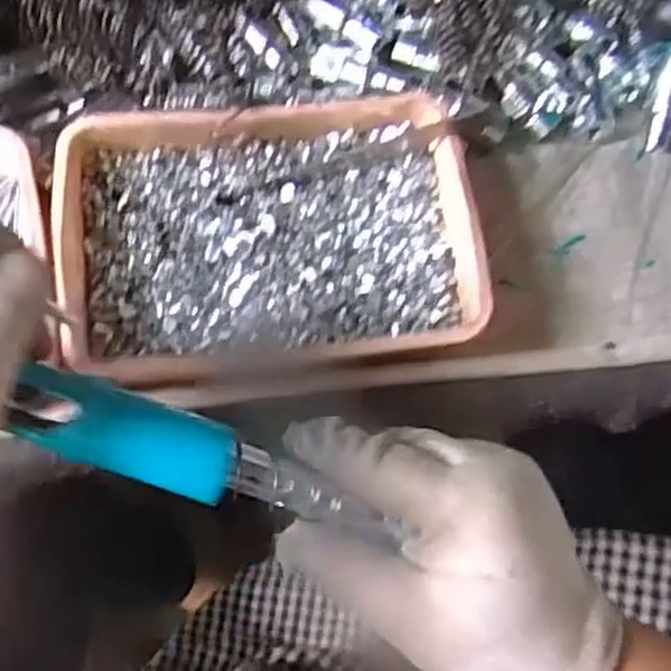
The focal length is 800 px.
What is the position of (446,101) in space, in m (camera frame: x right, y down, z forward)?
(0.060, -0.128, 0.445)

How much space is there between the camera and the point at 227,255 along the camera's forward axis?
1.335 feet

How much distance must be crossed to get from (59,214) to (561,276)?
0.262 meters

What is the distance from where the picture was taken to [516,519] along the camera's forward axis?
0.912 feet

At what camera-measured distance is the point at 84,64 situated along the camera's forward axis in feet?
1.422

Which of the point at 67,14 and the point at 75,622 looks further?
the point at 75,622

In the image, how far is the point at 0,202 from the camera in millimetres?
406

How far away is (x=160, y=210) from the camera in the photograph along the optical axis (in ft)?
1.341

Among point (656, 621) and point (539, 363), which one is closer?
point (539, 363)

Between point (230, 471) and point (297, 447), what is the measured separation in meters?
0.028

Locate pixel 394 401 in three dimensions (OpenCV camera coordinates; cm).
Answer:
(3.2, 3.6, 44.3)

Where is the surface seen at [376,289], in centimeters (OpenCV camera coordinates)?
(2.0, -2.3, 40.3)

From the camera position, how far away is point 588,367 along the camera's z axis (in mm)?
415

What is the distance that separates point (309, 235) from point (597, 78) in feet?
0.635

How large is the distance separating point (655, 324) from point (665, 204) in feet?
0.246

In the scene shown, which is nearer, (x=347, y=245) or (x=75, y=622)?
(x=347, y=245)

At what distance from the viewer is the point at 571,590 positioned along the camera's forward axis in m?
0.287

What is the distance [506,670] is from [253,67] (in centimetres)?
32.8

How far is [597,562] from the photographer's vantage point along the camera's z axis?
0.512 metres

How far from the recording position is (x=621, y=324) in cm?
42.8

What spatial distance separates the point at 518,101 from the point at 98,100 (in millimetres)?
231

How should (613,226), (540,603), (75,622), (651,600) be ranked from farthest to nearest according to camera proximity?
(75,622), (651,600), (613,226), (540,603)

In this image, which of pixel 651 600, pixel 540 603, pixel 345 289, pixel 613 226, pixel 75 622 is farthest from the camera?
pixel 75 622
